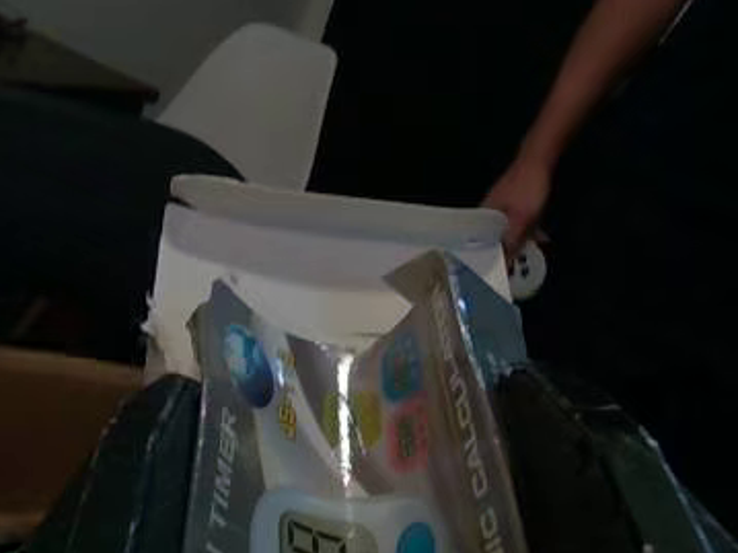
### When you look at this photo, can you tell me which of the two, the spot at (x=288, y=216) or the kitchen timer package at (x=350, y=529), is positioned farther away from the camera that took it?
the spot at (x=288, y=216)

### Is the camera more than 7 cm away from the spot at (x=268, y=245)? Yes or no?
yes

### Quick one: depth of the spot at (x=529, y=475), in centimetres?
9.0 cm

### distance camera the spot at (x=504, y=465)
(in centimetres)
9.4 cm

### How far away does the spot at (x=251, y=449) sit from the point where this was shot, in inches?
4.3 in

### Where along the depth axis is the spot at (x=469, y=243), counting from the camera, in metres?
0.162 m

